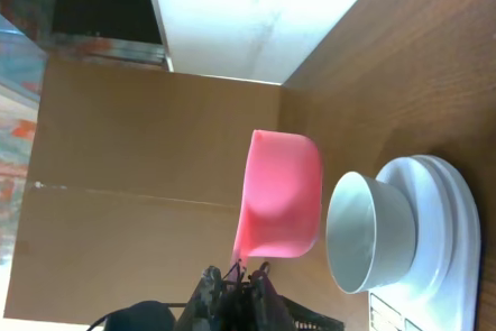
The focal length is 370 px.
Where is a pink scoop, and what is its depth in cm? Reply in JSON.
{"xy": [279, 220], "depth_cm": 11.0}
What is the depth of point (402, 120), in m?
0.449
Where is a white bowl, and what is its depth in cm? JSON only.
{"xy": [384, 232], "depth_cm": 31.2}
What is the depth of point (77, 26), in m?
1.192
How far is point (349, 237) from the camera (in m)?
0.416
